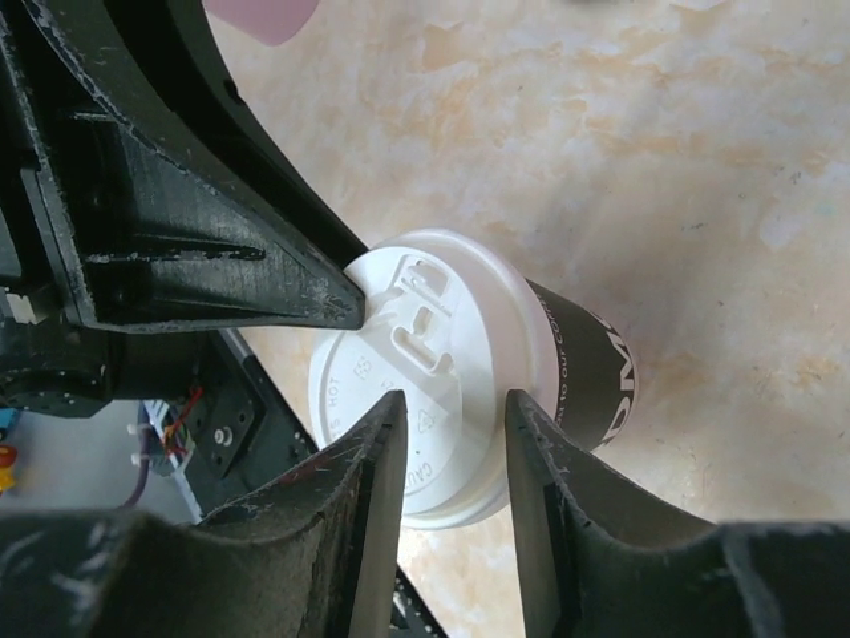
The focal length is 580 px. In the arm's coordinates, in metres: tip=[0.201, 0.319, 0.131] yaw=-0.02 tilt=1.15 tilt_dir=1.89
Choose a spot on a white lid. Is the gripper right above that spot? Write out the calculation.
White lid: at (450, 344)
Where the gripper would land: (466, 402)
Error right in the image ≈ -0.004 m
Error up in the image ≈ 0.015 m
Image right, in the arm's axes = (cos(yaw), sin(yaw)) = (cos(-0.02), sin(-0.02)) = (1.000, -0.020)
Image up, in the arm's axes = (-sin(yaw), cos(yaw)) = (0.020, 1.000)
Move = error right * image right + error up * image up = -0.004 * (1.000, -0.020) + 0.015 * (0.020, 1.000) = (-0.004, 0.015) m
New position = tip + move = (0.201, 0.319) + (-0.004, 0.015) = (0.197, 0.334) m
Distance to move = sqrt((-0.004)^2 + 0.015^2) = 0.016 m
Lined up (within 0.02 m)? 0.016 < 0.02, so yes
